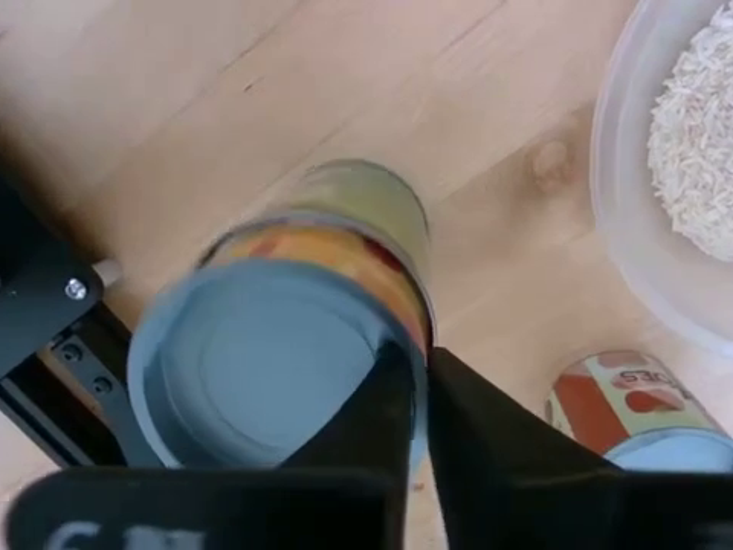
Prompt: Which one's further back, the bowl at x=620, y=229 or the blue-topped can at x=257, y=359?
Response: The bowl

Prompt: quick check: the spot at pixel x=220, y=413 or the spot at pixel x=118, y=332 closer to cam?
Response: The spot at pixel x=220, y=413

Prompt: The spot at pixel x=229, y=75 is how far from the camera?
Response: About 19.8 cm

